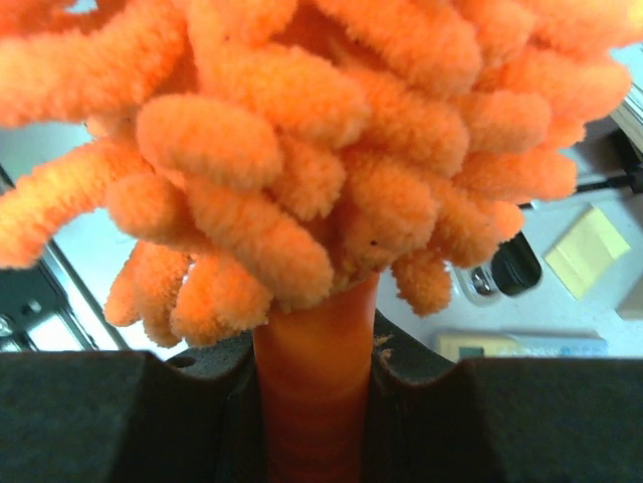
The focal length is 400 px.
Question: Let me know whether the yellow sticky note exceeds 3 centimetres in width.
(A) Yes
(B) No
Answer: A

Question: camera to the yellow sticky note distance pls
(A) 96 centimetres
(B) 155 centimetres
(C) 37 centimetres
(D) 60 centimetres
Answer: C

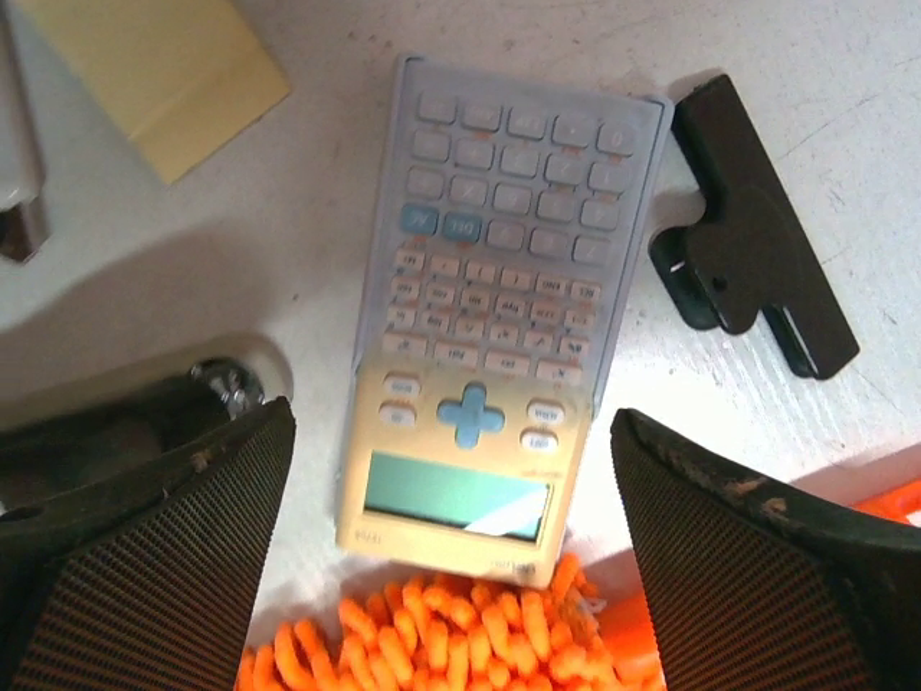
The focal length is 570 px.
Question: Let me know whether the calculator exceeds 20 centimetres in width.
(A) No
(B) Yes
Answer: A

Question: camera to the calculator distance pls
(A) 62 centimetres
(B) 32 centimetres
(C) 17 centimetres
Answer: C

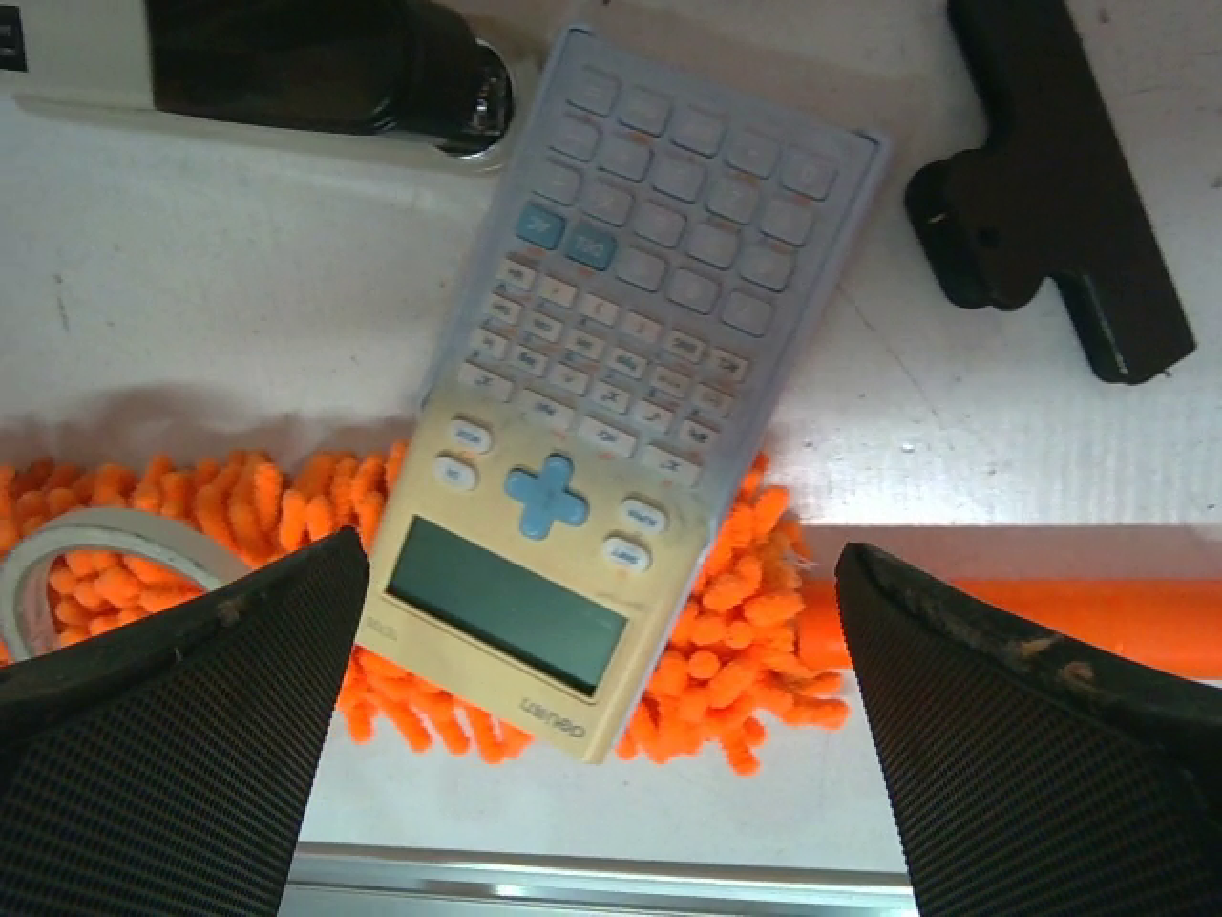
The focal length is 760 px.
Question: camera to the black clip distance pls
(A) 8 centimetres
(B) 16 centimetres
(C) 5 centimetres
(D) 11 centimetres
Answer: B

